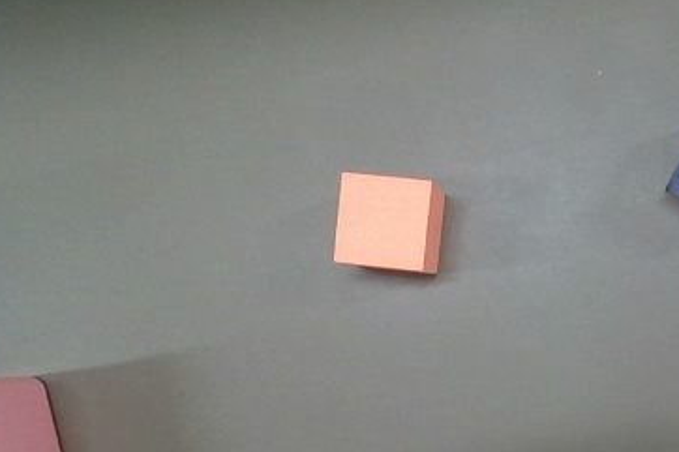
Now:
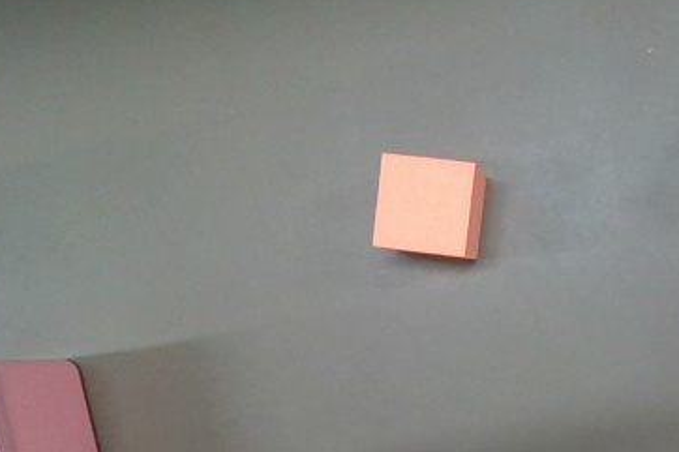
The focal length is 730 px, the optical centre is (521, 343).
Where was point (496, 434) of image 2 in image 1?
[458, 443]
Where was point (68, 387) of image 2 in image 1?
[34, 404]
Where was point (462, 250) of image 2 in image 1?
[421, 265]
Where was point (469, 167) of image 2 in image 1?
[427, 185]
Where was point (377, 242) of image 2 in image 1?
[338, 258]
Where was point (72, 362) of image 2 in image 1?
[38, 380]
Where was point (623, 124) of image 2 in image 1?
[576, 143]
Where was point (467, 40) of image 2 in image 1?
[425, 63]
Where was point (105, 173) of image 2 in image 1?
[72, 194]
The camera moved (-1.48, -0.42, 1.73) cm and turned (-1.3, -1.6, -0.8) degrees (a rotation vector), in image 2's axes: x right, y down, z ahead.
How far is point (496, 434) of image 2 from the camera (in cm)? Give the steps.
In image 1: (458, 443)
Lens distortion: small
Corrected for the turn = (458, 443) rotated by (1.3, 1.6, 0.8) degrees = (477, 425)
Shift in x = 477 - 496 = -19 px
Pixels from centre = 477 - 521 = -44 px
Depth = (focal length * move right - pixels from centre * move ahead) / shift = (730 * (-1.48) - (-44) * 1.73) / (-19) = (-1080.4 - (-76.12)) / (-19) = -1004.28 / (-19) = 52.9 cm
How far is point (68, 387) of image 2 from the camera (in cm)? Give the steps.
In image 1: (34, 404)
Lens distortion: small
Corrected for the turn = (34, 404) rotated by (1.3, 1.6, 0.8) degrees = (63, 380)
Shift in y = 380 - 387 = -7 px, too small to triangulate
Depth ~ 52.7 cm
